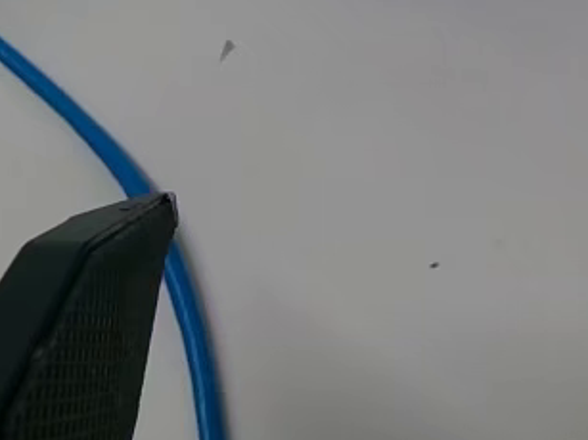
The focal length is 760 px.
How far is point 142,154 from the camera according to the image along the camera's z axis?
0.600ft

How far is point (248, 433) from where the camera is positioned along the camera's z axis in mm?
144

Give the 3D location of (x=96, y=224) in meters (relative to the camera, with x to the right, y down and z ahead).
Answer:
(-0.022, 0.000, 0.088)

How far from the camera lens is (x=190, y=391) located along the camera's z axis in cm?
15.1

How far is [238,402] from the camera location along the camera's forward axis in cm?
14.7

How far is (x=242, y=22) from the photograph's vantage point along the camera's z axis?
198 millimetres

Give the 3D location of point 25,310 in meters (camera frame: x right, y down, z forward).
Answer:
(-0.024, 0.008, 0.070)

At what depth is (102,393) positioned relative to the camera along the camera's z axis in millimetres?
78

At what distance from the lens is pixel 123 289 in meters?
0.085

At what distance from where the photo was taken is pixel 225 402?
14.8 cm

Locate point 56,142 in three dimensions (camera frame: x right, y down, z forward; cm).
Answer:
(-5.9, -2.0, 19.1)

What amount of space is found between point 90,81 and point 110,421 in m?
0.133

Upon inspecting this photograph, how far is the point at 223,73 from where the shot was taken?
19.1 cm
